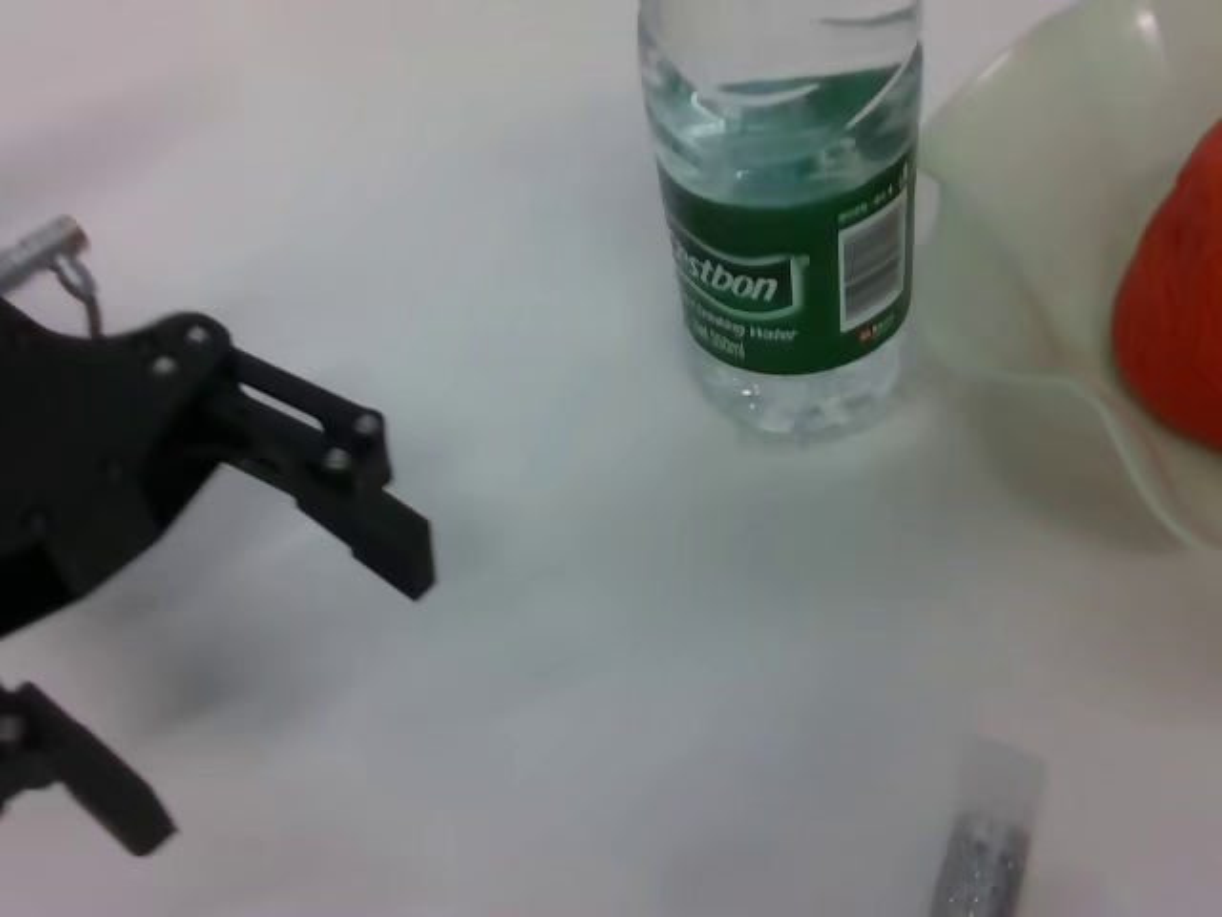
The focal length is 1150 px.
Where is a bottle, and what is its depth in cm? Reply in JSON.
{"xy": [793, 230], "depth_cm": 25.0}
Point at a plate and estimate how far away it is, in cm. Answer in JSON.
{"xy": [1041, 249], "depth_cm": 31.2}
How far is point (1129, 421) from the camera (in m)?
0.29
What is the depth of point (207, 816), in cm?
26.6
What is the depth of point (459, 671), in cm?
28.0
